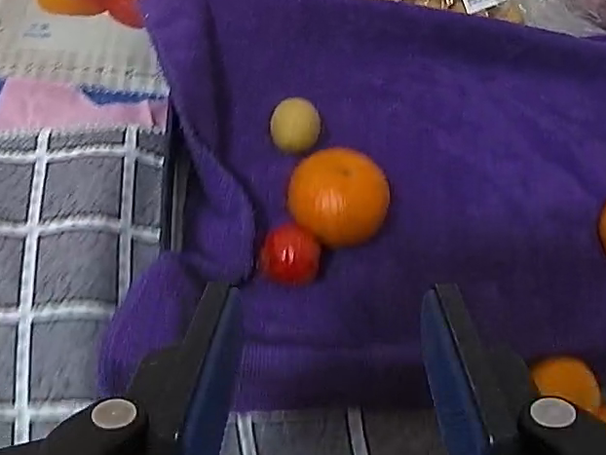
(1) I'd like to know the width of the orange at (339, 194).
Solution: 43 millimetres
(2) Depth reading at the red tomato at (290, 255)?
Solution: 224 millimetres
(3) Which would the camera see as farther away: the orange at (339, 194) or the purple towel at (496, 128)?
Solution: the purple towel
